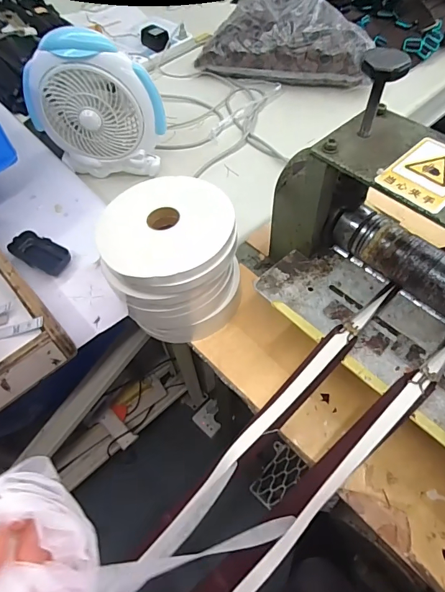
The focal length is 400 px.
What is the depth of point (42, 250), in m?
0.648
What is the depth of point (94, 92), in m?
0.711
